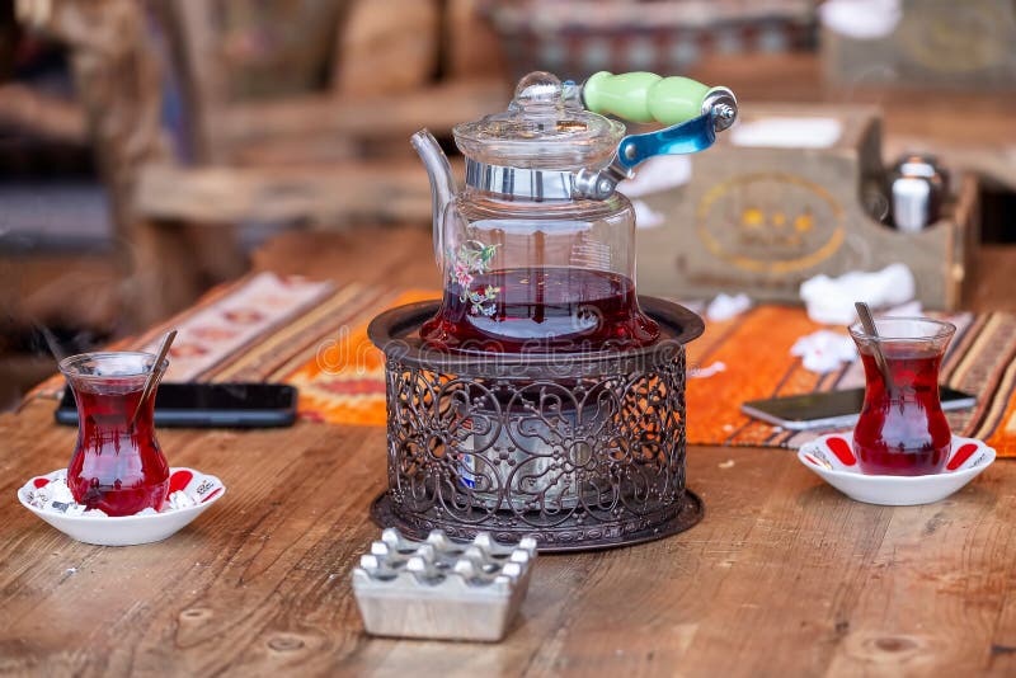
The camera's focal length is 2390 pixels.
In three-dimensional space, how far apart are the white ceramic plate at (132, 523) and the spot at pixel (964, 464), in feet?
1.5 ft.

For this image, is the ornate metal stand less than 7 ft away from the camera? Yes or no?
Yes.

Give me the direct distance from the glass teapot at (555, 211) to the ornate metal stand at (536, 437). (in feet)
0.4 ft.

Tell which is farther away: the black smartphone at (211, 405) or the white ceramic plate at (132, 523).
The black smartphone.

